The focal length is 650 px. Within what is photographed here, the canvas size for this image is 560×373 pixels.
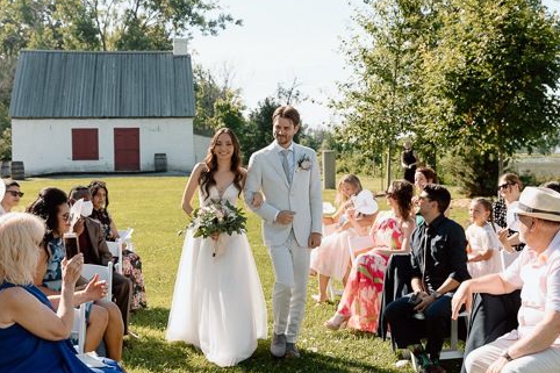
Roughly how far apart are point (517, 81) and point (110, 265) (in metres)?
12.4

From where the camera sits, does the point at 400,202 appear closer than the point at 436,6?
Yes

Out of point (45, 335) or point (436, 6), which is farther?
point (436, 6)

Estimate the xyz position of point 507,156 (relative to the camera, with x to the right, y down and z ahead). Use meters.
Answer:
(6.56, -0.87, 18.81)

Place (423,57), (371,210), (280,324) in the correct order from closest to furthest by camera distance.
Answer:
(280,324) → (371,210) → (423,57)

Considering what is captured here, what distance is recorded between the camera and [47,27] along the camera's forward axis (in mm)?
50500

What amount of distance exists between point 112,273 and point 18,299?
95.1 inches

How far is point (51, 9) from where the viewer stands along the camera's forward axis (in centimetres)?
5189

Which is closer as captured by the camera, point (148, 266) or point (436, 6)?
point (148, 266)

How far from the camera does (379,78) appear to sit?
1958 cm

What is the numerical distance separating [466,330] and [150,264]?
6.43m

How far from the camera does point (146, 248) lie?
12.4 metres

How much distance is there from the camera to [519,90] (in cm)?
1538

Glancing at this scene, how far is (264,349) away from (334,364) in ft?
2.58

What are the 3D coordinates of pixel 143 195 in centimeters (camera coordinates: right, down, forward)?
(-456, 31, 2162)

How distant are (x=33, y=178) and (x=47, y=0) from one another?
24349 millimetres

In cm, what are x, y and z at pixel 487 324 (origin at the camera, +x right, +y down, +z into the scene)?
(146, 97, 458)

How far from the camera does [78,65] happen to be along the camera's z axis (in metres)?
35.8

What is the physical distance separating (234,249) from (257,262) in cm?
495

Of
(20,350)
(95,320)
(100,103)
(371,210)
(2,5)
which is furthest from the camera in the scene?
(2,5)

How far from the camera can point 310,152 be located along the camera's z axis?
610cm

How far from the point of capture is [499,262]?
6.57 metres

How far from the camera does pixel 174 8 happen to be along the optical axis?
46.1m
